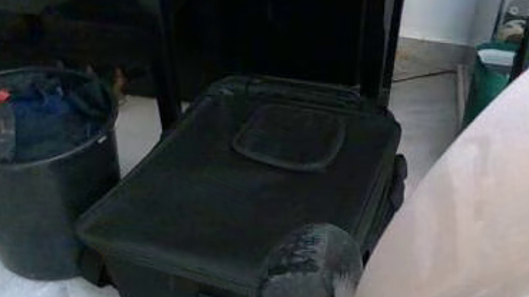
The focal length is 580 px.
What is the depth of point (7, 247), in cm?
92.7
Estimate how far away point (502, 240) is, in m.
0.07
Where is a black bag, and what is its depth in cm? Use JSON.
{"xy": [268, 157], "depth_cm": 89.9}
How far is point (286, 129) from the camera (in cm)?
95.8
